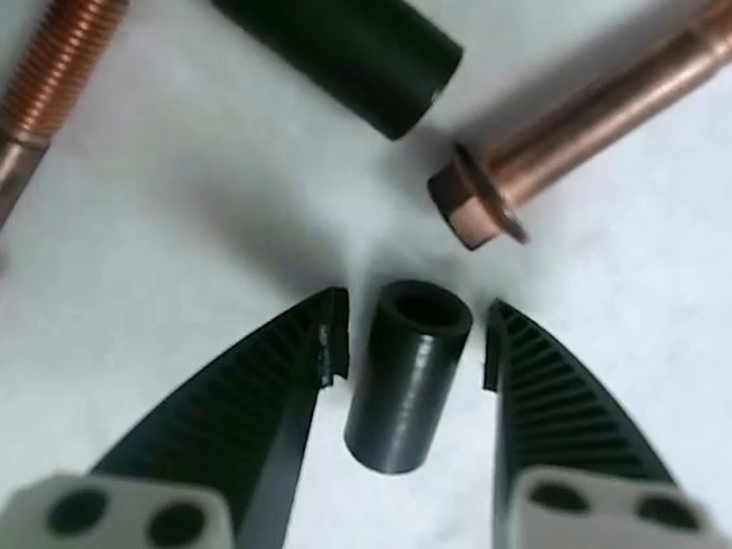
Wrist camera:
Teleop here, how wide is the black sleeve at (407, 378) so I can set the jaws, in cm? ~1.8 centimeters
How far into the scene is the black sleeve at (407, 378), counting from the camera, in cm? ~11.8 centimeters
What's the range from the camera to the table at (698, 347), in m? ~0.125 meters
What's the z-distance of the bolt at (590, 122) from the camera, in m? ~0.100 meters
